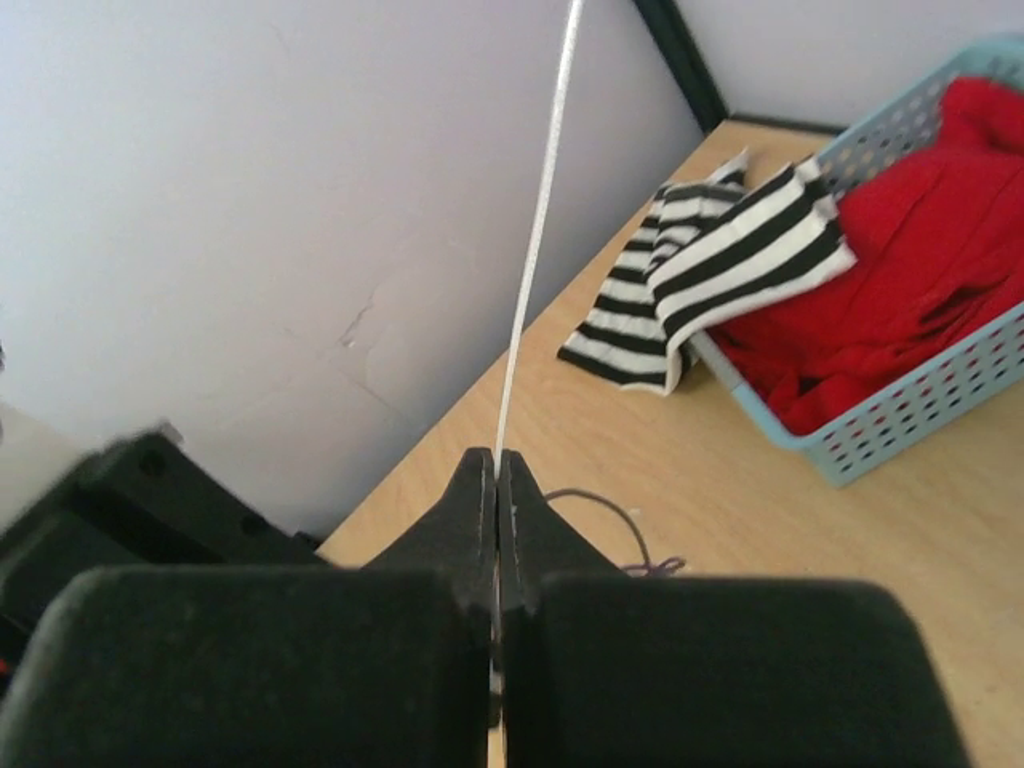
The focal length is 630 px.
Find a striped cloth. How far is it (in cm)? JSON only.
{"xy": [720, 252], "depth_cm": 49.1}
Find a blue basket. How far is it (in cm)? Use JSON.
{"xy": [980, 367], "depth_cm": 36.4}
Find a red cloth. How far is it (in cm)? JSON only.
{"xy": [933, 231], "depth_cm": 41.7}
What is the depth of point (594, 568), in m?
0.079
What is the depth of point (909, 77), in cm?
52.3
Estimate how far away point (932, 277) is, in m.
0.409
